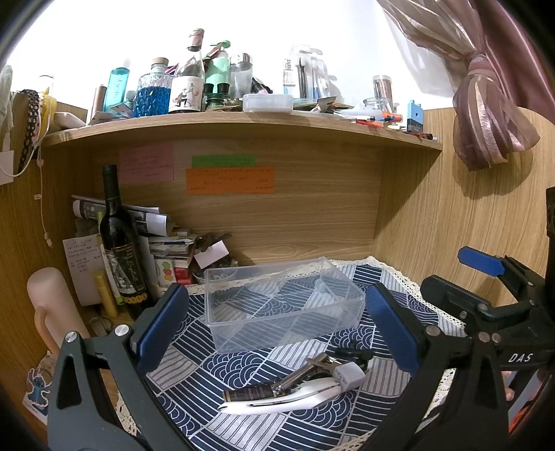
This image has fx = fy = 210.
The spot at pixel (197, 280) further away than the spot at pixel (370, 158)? nope
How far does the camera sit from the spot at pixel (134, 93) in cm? roughly 31.0 cm
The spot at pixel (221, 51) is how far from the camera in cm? roughly 32.5 cm
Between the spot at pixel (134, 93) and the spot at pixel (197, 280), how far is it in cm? roughly 43.4 cm
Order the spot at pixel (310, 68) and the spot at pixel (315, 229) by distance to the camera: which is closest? the spot at pixel (310, 68)
